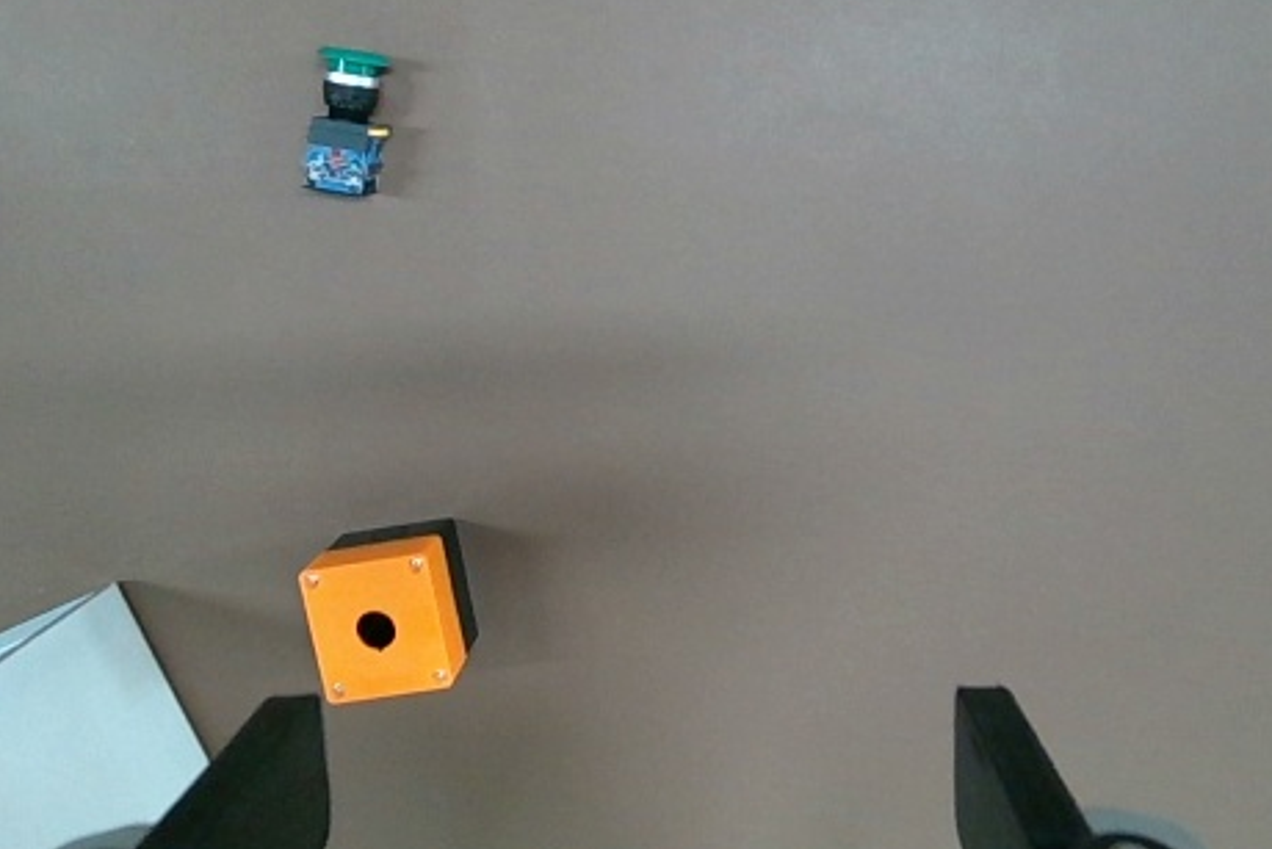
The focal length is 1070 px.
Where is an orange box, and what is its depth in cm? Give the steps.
Position in the image: (388, 598)
Opposite edges: (310, 627), (467, 598)
Apparent size = sqrt((467 - 310)^2 + (627 - 598)^2) = 160 px
Physical size ≈ 8.6 cm
Distance = focal length * physical size / apparent size = 1070 * 8.6 / 160 = 57.5 cm
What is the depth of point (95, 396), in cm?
63.1
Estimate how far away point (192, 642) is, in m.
0.651
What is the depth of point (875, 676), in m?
0.646
